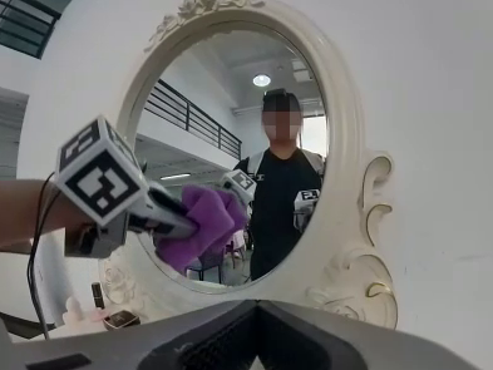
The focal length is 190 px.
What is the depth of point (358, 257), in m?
0.23
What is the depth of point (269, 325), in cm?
8.8
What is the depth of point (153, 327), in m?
0.06
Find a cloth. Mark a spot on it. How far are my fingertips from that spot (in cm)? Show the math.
Where the fingertips would meet: pixel (245, 298), depth ≈ 10.7 cm
Cloth: pixel (217, 213), depth ≈ 28.5 cm
Forward = object depth - fingertip depth = 28.5 - 10.7 = 17.8 cm
Right of the fingertips ≈ -5.3 cm
Down from the fingertips ≈ -4.6 cm
Straight-line distance = √(forward² + right² + down²) = √(17.8² + (-5.3)² + (-4.6)²) = 19.1 cm
